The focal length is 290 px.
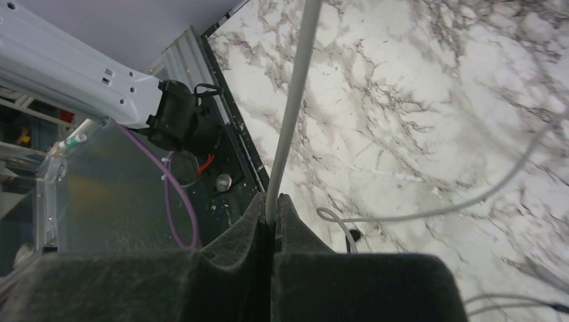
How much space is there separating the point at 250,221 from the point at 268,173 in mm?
334

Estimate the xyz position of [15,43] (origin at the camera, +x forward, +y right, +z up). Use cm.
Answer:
(24.3, -22.8, 10.1)

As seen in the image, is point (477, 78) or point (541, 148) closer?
point (541, 148)

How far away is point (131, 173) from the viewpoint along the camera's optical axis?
0.587m

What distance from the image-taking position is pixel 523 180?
0.291 meters

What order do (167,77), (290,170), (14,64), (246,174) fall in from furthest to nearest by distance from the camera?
1. (167,77)
2. (246,174)
3. (290,170)
4. (14,64)

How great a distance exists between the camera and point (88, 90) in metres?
0.295

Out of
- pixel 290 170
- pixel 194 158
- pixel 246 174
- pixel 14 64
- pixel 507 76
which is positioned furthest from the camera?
pixel 194 158

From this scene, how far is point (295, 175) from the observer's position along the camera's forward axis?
0.414m

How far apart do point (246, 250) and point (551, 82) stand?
382mm

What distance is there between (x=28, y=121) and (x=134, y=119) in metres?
2.755

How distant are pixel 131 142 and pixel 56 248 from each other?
0.296m

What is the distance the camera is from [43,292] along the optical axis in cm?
3.1

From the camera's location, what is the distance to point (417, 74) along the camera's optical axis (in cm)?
37.1

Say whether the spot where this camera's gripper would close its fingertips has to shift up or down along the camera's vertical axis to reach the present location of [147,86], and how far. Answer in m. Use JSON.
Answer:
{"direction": "up", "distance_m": 0.111}

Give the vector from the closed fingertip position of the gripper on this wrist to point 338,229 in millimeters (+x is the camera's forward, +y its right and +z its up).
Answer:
(216, 71, -64)

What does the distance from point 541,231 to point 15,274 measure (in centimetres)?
94.3

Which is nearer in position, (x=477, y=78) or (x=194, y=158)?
(x=477, y=78)

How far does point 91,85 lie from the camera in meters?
0.294

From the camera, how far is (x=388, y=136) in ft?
1.204

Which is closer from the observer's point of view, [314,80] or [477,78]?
[477,78]

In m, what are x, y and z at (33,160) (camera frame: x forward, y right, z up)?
(0.688, -0.605, 0.005)

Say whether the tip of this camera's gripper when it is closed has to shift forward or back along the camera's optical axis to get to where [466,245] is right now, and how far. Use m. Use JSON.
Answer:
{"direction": "forward", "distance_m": 0.150}

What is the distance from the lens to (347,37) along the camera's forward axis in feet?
1.431

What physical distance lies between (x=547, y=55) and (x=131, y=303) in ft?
1.408

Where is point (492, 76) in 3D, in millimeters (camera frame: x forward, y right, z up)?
(330, 236, 99)

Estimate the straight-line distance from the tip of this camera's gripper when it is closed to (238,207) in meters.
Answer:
0.303
